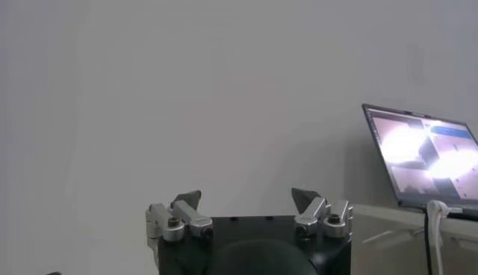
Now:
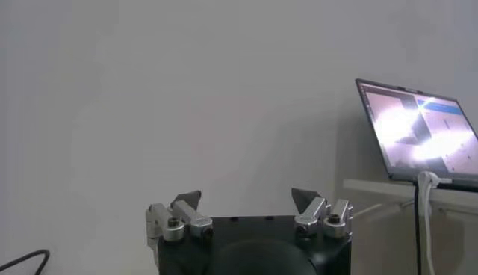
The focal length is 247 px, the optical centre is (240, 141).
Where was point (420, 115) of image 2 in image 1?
[428, 139]
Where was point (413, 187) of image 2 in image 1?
[423, 215]
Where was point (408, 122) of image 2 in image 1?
[416, 146]
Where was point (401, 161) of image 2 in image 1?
[410, 186]
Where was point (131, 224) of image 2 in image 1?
[140, 247]
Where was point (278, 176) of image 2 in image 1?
[286, 200]
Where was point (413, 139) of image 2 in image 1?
[422, 164]
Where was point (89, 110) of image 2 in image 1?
[104, 135]
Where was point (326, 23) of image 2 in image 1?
[331, 50]
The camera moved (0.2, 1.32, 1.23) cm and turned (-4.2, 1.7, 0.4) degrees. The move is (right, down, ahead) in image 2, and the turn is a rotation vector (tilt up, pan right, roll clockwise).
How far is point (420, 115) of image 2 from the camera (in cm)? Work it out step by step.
Same point in image 1: (428, 139)
Lens distortion: small
Without the rotation = (428, 139) rotated by (4.2, -1.7, -0.4) degrees = (417, 120)
Parallax in y = 120 − 115 = 5 px, too small to triangulate
Estimated depth ≈ 62.6 cm
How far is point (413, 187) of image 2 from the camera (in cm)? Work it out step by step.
Same point in image 1: (423, 215)
Lens distortion: small
Without the rotation = (423, 215) rotated by (4.2, -1.7, -0.4) degrees = (409, 193)
Parallax in y = 193 − 187 = 6 px, too small to triangulate
Estimated depth ≈ 40.1 cm
